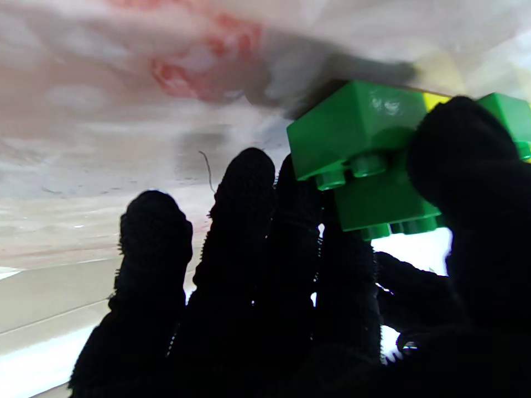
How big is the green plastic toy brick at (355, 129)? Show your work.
Physical size ≈ 4.3 cm
Opposite edges: (291, 151), (426, 107)
Size in pixels = √((426 - 291)² + (151 - 107)²) = 142 px
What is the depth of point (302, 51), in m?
0.070
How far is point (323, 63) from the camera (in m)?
0.076
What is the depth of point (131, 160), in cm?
11.3
